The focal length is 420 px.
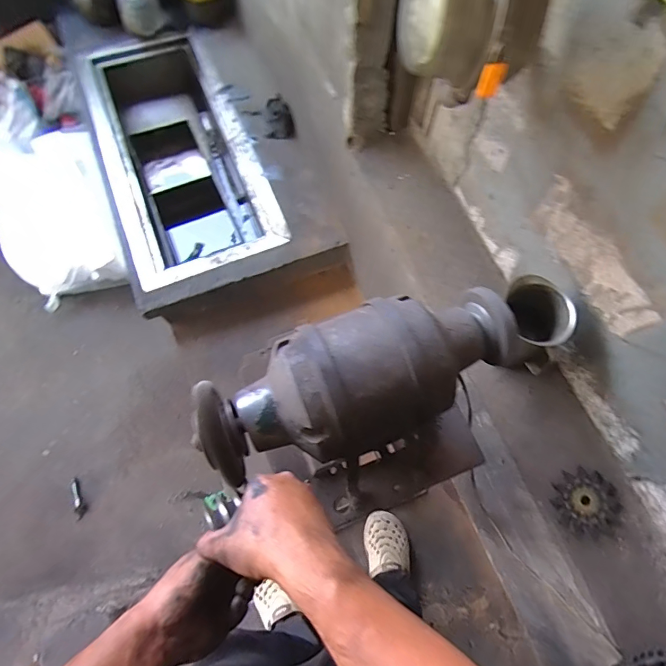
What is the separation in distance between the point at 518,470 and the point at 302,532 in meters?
0.683

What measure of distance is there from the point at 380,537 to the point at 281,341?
956 millimetres

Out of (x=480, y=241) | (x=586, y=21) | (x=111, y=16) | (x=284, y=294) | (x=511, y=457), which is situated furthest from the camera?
(x=111, y=16)

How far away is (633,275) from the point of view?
677mm

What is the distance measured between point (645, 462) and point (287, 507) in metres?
0.740

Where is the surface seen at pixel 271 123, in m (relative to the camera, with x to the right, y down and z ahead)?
(-0.237, -0.810, 1.632)

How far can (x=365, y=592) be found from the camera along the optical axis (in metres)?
0.331

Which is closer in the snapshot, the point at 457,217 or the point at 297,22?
the point at 457,217

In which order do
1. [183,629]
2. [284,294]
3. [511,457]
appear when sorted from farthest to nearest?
[284,294] > [511,457] > [183,629]

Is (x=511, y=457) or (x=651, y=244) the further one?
(x=511, y=457)

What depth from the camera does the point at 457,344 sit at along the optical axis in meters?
0.510

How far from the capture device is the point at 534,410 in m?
0.890

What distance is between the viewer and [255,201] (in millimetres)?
1571

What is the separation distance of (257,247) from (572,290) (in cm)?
101.5

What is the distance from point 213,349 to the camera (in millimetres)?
1609

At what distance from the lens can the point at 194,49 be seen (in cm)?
175.9

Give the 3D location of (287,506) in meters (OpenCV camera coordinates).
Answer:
(-0.043, 0.164, 0.399)

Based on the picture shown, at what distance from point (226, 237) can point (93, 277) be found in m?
0.856

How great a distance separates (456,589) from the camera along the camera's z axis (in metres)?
1.235

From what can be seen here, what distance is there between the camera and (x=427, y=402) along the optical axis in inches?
18.44

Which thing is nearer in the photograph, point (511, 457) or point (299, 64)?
point (511, 457)

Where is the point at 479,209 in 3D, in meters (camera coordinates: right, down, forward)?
(0.352, -0.296, 1.011)

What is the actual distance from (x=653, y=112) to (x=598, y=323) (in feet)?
1.176
